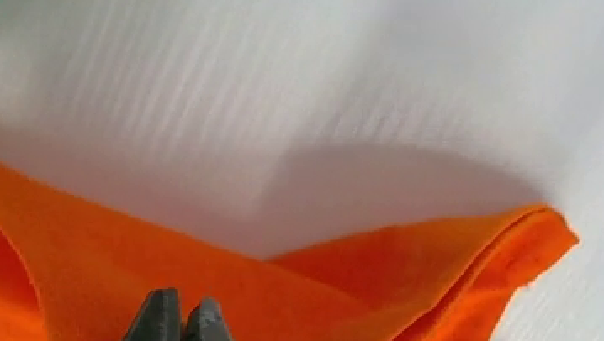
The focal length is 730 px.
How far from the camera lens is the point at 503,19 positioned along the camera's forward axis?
216mm

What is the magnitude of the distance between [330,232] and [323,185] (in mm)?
15

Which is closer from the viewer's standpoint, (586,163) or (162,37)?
(162,37)

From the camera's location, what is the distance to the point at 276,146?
21.1 centimetres

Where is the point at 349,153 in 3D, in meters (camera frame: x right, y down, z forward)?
(0.013, -0.005, 0.216)

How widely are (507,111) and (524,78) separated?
0.01 m

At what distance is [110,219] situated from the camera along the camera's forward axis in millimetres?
201

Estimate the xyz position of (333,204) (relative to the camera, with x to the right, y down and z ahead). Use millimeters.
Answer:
(8, 10, 220)

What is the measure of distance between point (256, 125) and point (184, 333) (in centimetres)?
9.8

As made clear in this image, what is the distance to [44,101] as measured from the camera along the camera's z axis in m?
0.19

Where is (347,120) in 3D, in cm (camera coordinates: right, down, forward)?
(1.2, -1.4, 21.4)

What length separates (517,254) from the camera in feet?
0.76

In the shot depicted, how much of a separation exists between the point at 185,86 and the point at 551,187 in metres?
0.11

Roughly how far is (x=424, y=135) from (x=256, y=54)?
0.06 metres

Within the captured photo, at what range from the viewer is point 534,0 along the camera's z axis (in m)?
0.22

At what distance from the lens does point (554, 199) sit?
235 millimetres

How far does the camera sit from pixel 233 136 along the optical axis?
20.8 cm

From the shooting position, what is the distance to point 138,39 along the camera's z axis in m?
0.20
